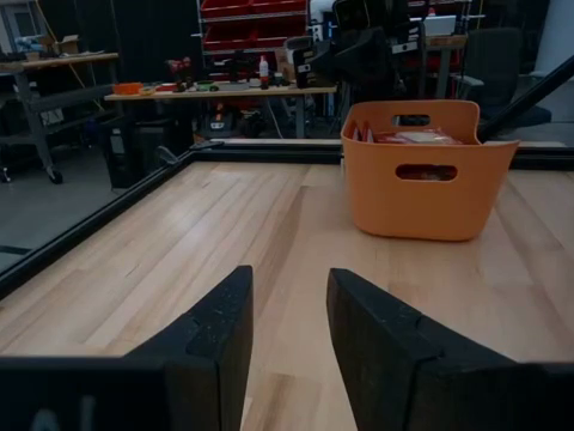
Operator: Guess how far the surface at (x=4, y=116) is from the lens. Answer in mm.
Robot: 2982 mm
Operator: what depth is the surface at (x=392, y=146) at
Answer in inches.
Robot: 16.3 in
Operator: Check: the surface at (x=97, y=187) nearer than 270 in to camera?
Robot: yes
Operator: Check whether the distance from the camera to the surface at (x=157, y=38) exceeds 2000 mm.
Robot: yes
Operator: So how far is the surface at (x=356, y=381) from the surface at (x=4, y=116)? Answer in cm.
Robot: 380.7 cm
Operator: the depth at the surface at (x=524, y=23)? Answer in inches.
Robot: 158.4 in
